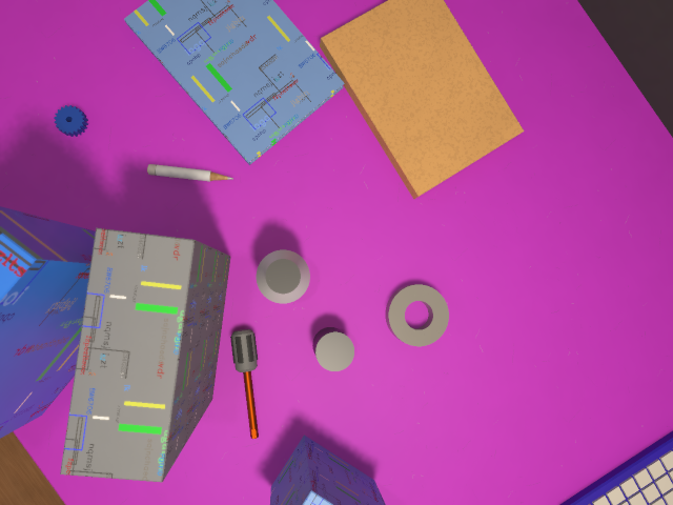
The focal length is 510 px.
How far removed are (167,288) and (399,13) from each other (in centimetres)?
42.1

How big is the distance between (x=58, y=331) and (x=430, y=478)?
41.3 cm

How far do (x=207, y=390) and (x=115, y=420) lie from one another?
7.10 inches

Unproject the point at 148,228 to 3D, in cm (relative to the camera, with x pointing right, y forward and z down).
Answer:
(-20.4, 55.8, -2.6)

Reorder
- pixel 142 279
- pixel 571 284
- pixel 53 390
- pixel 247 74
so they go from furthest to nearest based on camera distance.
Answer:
pixel 571 284 → pixel 247 74 → pixel 53 390 → pixel 142 279

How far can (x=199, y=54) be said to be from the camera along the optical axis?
561 millimetres

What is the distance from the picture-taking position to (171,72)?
0.557m

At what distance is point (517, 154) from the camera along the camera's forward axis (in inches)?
23.84

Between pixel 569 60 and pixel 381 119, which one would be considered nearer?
pixel 381 119

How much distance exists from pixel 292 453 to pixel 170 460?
232 millimetres

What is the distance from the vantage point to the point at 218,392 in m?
0.556

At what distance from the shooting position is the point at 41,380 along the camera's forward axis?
0.444m

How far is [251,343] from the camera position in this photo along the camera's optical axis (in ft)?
1.777

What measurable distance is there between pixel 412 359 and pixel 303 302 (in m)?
0.139

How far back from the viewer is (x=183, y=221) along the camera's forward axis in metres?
0.563

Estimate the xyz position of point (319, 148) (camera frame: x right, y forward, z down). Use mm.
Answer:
(-20, 582, -117)

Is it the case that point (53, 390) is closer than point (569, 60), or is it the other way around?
point (53, 390)

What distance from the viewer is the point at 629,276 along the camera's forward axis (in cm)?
61.1

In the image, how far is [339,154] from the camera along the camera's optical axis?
0.584 meters

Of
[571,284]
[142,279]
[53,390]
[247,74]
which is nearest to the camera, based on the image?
[142,279]

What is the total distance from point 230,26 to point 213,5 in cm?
2.9

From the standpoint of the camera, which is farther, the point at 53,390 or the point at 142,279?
the point at 53,390

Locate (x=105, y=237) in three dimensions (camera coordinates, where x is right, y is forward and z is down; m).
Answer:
(-0.148, 0.331, -0.010)
